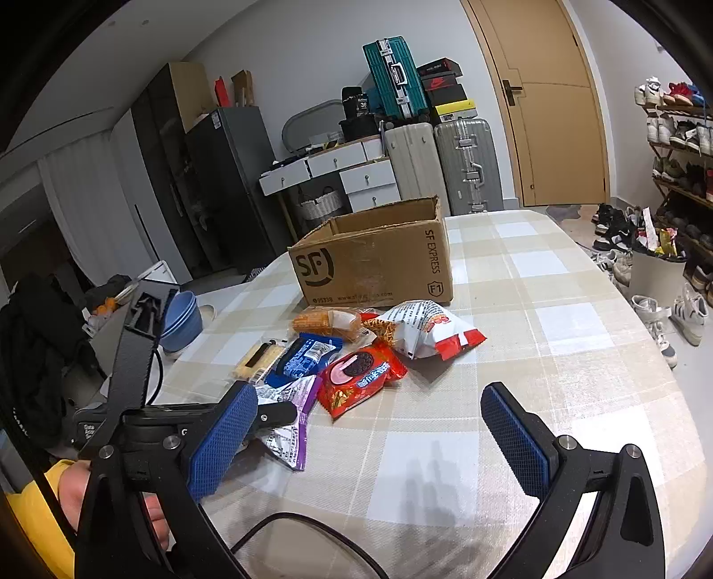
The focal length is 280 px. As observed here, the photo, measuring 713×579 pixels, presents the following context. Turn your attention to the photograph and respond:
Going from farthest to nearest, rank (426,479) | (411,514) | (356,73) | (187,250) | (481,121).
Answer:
(187,250) > (356,73) > (481,121) > (426,479) > (411,514)

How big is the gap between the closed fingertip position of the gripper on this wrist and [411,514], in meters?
0.106

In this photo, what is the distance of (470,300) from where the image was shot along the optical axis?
328 millimetres

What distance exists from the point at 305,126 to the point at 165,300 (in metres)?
2.355

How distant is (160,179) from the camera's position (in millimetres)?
2054

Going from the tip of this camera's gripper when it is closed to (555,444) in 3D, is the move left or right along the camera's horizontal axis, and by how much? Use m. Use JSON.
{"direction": "right", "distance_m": 0.057}

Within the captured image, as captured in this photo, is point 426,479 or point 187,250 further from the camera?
point 187,250

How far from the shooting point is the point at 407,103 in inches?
53.88

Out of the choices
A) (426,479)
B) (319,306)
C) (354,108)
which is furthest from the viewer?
(354,108)

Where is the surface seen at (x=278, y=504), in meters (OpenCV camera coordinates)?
(-0.072, 0.157, 0.168)

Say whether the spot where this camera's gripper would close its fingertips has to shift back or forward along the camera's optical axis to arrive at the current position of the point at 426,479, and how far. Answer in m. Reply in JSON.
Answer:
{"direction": "forward", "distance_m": 0.035}

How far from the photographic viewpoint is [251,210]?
1.987m

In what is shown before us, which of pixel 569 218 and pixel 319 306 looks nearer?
pixel 319 306

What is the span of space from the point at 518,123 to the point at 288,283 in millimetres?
2241

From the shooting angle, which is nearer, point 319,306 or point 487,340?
point 487,340

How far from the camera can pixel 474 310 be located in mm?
309

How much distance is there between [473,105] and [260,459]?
2.012m

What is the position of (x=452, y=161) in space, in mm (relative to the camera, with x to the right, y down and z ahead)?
(514, -909, 1477)

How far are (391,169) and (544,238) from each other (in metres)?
1.435

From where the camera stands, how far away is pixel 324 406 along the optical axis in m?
0.247

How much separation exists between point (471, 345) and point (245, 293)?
1.669 ft

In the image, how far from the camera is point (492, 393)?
9.8cm

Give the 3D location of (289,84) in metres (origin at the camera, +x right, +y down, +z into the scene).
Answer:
(-0.701, -1.974, 1.747)

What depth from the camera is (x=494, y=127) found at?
1.673 metres

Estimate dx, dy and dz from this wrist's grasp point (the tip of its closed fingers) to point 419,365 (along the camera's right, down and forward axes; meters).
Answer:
(0.048, 0.020, 0.133)

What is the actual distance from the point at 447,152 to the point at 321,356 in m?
1.637

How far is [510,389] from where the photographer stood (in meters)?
0.204
